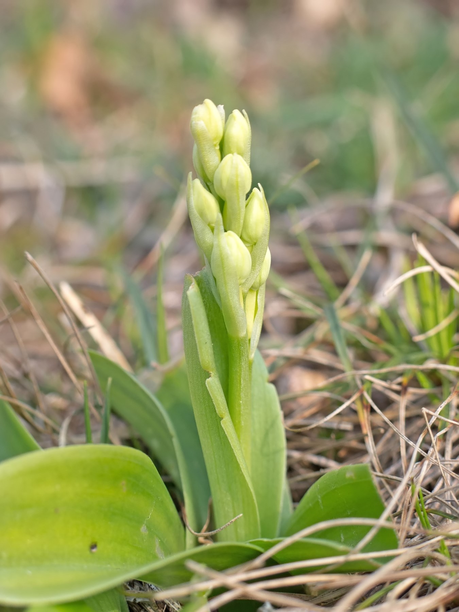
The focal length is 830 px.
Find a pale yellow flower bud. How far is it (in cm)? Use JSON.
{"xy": [233, 189], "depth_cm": 19.5}
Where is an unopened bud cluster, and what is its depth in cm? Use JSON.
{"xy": [229, 214], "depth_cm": 19.9}
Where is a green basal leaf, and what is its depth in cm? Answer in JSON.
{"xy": [217, 413], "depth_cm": 20.8}
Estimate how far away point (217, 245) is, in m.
0.194
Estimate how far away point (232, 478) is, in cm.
21.1
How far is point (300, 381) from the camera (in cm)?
30.1
